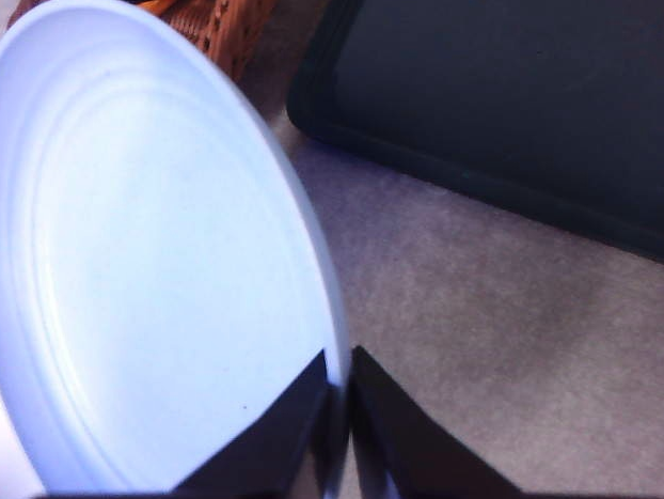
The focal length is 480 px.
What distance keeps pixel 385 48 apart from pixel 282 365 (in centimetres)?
22.0

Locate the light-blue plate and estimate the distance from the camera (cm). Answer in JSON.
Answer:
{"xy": [151, 268], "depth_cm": 17.5}

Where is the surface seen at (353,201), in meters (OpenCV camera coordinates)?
(0.013, -0.028, 0.279)

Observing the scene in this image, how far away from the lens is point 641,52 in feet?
0.751

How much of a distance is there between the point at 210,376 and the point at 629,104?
0.223 meters

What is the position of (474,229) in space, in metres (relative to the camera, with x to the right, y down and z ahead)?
(0.074, -0.011, 0.248)

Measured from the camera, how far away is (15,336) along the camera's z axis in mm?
215

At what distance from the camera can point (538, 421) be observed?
0.220 meters

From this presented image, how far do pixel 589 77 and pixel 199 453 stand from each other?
242 millimetres

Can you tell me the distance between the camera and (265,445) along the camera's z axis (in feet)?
0.254

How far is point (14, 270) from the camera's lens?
0.213m

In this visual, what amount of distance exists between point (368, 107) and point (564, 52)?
4.18 inches

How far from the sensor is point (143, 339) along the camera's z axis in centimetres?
18.3

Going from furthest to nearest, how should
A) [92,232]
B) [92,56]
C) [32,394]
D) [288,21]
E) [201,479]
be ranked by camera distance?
[288,21] → [32,394] → [92,232] → [92,56] → [201,479]

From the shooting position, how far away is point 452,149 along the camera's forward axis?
259 mm

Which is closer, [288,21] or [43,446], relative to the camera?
[43,446]

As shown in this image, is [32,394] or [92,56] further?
[32,394]

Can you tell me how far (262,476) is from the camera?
0.069 m
